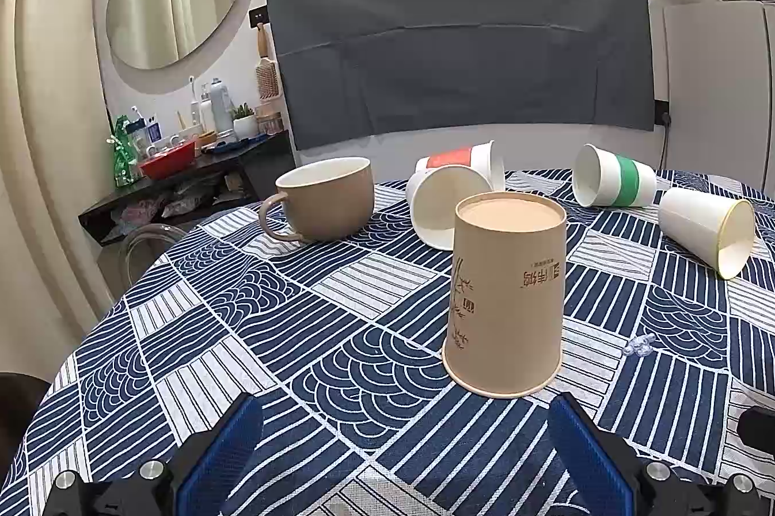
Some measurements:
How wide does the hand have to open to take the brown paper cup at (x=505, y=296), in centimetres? 5.5 centimetres
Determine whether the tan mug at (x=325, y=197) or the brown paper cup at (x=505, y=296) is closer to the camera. The brown paper cup
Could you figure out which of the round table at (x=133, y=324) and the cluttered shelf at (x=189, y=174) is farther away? The cluttered shelf
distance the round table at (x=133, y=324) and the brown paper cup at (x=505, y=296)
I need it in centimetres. 32.9 centimetres
